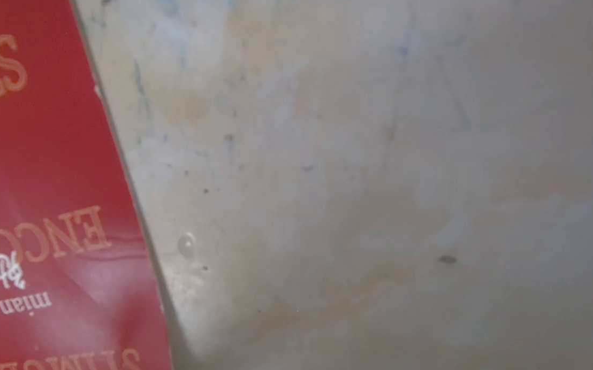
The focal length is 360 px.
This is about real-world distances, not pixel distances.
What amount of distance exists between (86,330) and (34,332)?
1.6 cm

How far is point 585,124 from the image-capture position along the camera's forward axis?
7.7 cm

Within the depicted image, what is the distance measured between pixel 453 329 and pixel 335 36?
0.06 metres

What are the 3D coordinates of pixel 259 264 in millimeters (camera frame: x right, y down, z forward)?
(-9, 17, 81)

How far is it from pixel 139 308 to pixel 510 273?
3.24 inches

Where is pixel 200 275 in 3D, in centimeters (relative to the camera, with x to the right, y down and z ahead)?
(-2.3, 2.0, 8.1)

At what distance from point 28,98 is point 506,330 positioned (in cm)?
11.3

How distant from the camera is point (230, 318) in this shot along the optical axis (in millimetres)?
83

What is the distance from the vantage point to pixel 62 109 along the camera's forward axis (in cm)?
7.2

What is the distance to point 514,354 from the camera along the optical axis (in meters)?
0.09

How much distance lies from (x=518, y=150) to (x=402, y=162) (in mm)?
20

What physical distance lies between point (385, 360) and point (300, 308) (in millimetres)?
22

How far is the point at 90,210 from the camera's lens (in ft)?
0.25

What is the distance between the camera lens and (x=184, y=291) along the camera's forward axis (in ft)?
0.27

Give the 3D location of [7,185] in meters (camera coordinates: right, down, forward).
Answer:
(-0.069, 0.000, 0.075)

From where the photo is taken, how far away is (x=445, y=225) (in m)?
0.08

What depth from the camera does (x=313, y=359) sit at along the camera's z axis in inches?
3.34

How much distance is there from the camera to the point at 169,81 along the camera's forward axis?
0.239 ft
